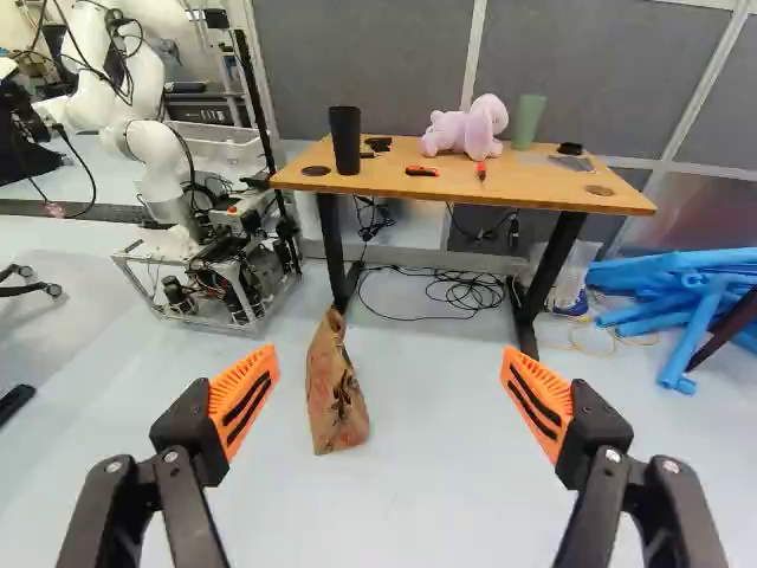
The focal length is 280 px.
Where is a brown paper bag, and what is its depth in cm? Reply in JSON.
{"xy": [334, 397], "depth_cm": 78.4}
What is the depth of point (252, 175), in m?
1.15
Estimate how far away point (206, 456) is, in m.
0.11
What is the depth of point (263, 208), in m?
1.19
